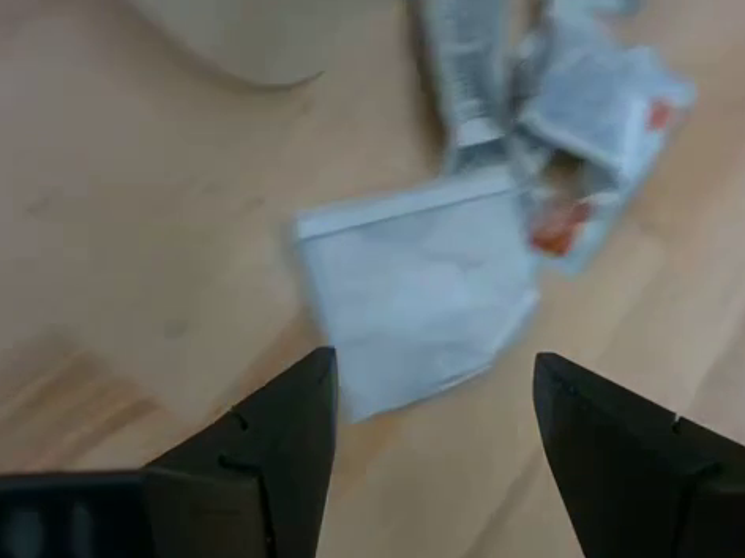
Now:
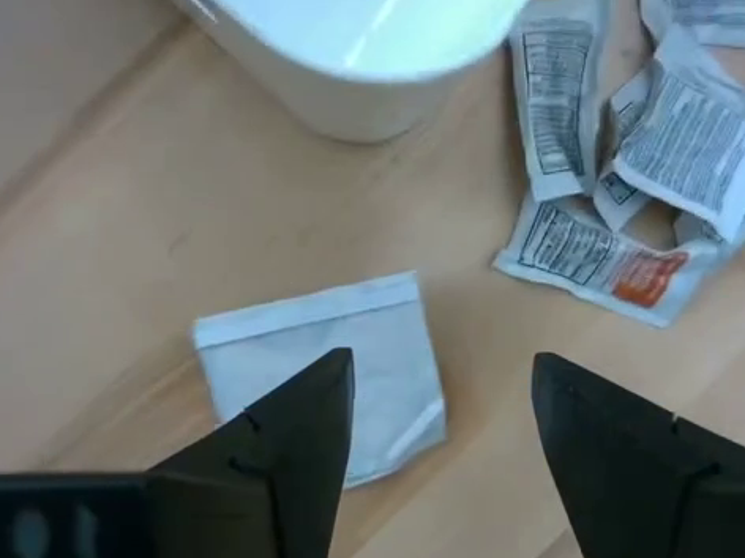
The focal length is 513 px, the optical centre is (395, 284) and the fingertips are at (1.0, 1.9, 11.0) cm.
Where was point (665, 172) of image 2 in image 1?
[570, 121]
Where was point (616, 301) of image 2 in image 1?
[535, 249]
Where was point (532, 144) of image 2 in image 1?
[450, 89]
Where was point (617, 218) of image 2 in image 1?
[531, 163]
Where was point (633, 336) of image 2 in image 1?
[554, 282]
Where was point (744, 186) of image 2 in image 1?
[633, 136]
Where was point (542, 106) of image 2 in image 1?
[457, 51]
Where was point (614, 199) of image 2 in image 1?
[527, 146]
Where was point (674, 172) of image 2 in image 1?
[578, 121]
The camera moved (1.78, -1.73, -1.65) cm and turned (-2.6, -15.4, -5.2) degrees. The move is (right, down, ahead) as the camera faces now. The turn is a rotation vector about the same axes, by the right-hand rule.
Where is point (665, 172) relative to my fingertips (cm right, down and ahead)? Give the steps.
Match in image 1: (570, 121)
Lens distortion: small
Corrected for the turn = (570, 121) rotated by (2.6, 15.4, 5.2) degrees = (768, 94)
Parallax in x = 768 − 665 = 103 px
Pixels from centre = 768 − 395 = 373 px
Depth = (focal length × move right − pixels from centre × move ahead) / parallax = (513 × 1.78 − 373 × (-1.65)) / 103 = (913.14 − (-615.45)) / 103 = 1528.59 / 103 = 14.8 cm
Right of the camera = (x − centre x) × depth / focal length = (665 − 395) × 14.8 / 513 = 7.8 cm
Down from the camera = (y − centre y) × depth / focal length = (172 − 284) × 14.8 / 513 = -3.2 cm
Offset = (right, down, depth) − fingertips = (7.8, -3.2, 14.8) − (1.0, 1.9, 11.0) = (6.8, -5.1, 3.8) cm
Is that point where the fingertips would close? no
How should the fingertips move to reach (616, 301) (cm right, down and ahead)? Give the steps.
Match in image 1: (535, 249)
Lens distortion: small
Corrected for the turn = (535, 249) rotated by (2.6, 15.4, 5.2) degrees = (704, 241)
Parallax in x = 704 − 616 = 88 px
Pixels from centre = 704 − 395 = 309 px
Depth = (focal length × move right − pixels from centre × move ahead) / parallax = (513 × 1.78 − 309 × (-1.65)) / 88 = (913.14 − (-509.85)) / 88 = 1422.99 / 88 = 16.2 cm
Right of the camera = (x − centre x) × depth / focal length = (616 − 395) × 16.2 / 513 = 7.0 cm
Down from the camera = (y − centre y) × depth / focal length = (301 − 284) × 16.2 / 513 = 0.5 cm
Offset = (right, down, depth) − fingertips = (7.0, 0.5, 16.2) − (1.0, 1.9, 11.0) = (6.0, -1.4, 5.2) cm
Is that point where the fingertips would close? no
